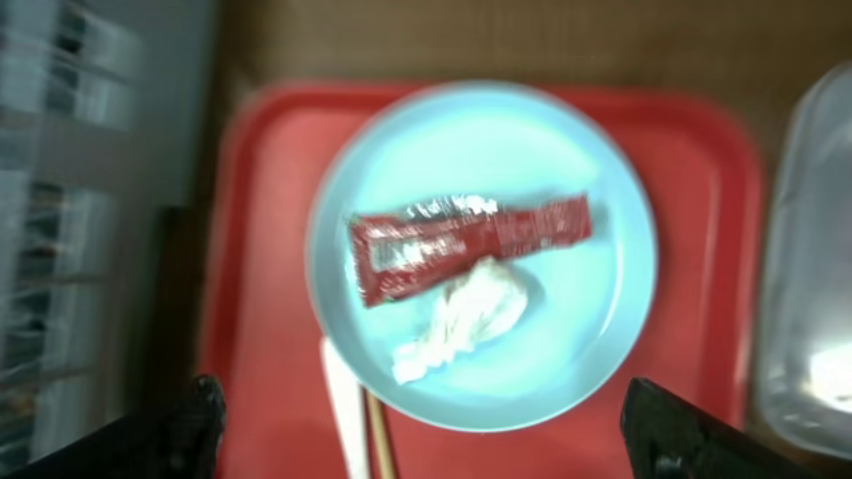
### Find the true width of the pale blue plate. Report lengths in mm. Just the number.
182

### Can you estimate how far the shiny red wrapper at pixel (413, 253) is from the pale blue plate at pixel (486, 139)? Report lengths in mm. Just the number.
75

